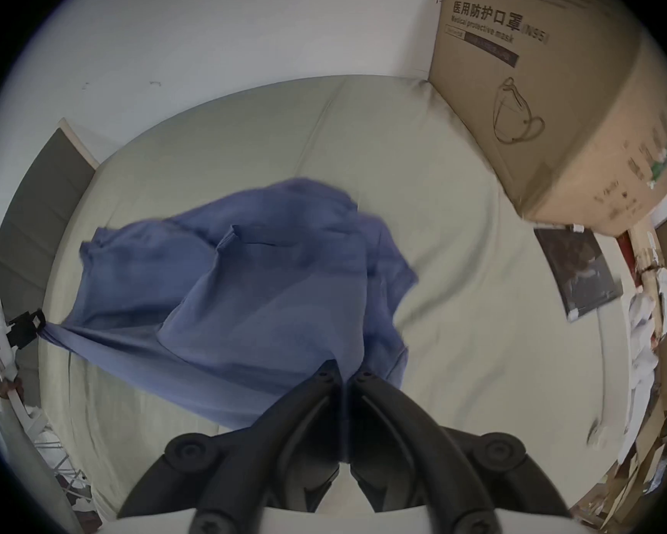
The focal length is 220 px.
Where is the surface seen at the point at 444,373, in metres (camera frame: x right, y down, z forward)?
(0.114, 0.110, 0.188)

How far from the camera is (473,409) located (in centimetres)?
16.7

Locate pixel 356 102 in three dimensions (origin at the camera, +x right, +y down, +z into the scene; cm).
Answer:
(4.9, -37.3, 40.4)

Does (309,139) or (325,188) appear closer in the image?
(325,188)

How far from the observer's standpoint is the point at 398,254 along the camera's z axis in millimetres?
239

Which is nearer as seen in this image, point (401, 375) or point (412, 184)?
point (401, 375)

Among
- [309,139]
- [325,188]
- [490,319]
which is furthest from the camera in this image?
[309,139]

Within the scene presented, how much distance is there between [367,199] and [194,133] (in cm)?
49.7

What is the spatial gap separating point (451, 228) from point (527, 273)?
132mm

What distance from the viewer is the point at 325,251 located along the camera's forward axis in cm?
23.2

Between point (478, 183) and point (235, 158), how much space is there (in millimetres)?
423

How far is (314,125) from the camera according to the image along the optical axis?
14.48 inches

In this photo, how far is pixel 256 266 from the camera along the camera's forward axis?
0.228 m

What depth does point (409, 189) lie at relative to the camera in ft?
0.938

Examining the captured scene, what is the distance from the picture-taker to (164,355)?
18.3cm

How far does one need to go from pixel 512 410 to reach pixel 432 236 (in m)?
0.241

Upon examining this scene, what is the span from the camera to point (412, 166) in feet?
1.004

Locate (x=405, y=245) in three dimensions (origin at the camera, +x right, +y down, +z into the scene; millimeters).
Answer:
(85, -26, 249)

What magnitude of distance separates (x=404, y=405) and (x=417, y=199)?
0.889ft

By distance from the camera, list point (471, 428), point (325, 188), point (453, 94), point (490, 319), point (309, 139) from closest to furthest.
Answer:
point (471, 428) → point (490, 319) → point (325, 188) → point (309, 139) → point (453, 94)

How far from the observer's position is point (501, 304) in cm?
21.1

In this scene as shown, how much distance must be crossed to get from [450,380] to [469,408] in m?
0.042

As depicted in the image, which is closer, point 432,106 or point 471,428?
point 471,428
